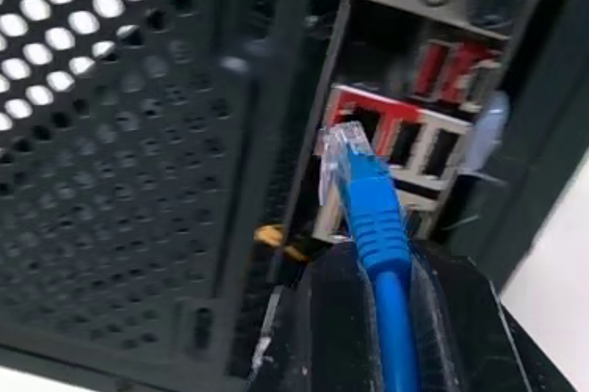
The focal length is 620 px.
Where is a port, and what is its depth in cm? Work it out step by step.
Pixel: (445, 141)
Edge pixels: (432, 176), (450, 132)
Apparent span = sqrt((450 - 432)^2 + (176 - 132)^2) = 48 px
Physical span: about 1.1 cm
Distance from the camera = focal length * physical span / apparent span = 620 * 1.1 / 48 = 14.2 cm
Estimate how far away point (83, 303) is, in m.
0.184
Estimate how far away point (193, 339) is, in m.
0.190
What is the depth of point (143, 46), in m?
0.132
